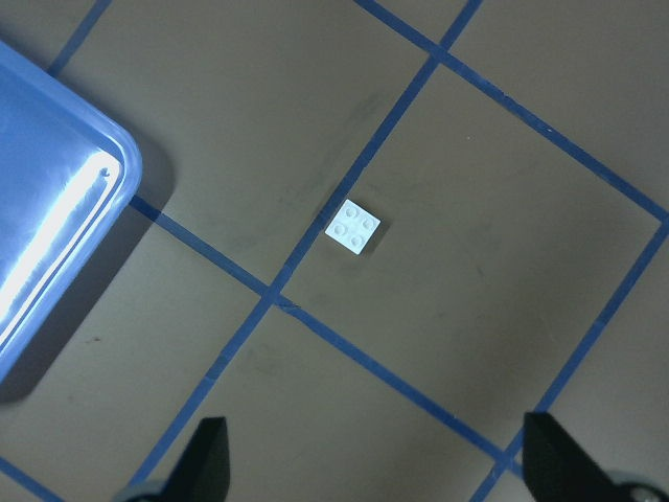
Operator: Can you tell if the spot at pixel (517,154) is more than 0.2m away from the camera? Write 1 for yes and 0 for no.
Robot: 1
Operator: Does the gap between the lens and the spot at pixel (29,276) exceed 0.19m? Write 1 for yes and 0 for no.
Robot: 1
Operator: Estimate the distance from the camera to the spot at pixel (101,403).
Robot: 0.39m
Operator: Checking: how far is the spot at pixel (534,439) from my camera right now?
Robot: 0.14m
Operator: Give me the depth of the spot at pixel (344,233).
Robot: 0.37m
